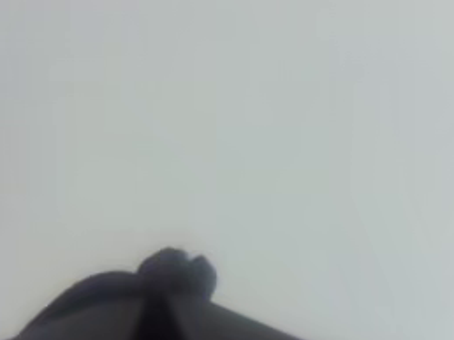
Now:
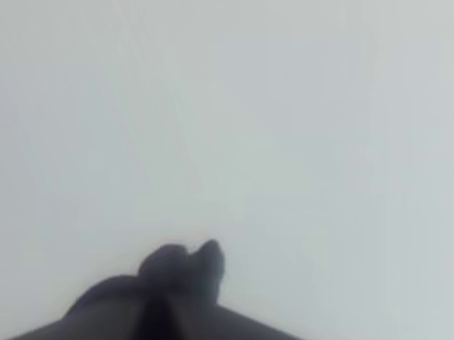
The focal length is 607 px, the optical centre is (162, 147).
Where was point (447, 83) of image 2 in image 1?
out of view
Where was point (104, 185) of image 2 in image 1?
[228, 201]
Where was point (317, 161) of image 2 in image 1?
out of view
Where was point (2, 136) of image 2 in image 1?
[111, 138]
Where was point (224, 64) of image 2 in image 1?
[374, 76]
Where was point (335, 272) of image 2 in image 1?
out of view
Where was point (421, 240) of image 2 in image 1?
out of view
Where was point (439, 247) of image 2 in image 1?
out of view
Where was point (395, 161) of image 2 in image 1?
out of view
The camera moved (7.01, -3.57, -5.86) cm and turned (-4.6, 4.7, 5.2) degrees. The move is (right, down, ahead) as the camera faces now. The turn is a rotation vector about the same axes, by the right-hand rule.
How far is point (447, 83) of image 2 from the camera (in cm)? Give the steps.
Same point in image 1: out of view, so can't triangulate
Depth by eye ~ 46.0 cm
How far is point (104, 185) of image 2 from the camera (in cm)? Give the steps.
Same point in image 1: (228, 201)
Lens distortion: small
Without the rotation = (228, 201) rotated by (4.6, -4.7, -5.2) degrees = (180, 148)
Disparity in x = 180 - 104 = 76 px
Pixels from centre = 180 - 162 = 18 px
Depth = (focal length * move right - pixels from centre * move ahead) / disparity = (607 * 7.01 - 18 * (-5.86)) / 76 = (4255.07 - (-105.48)) / 76 = 4360.55 / 76 = 57.4 cm
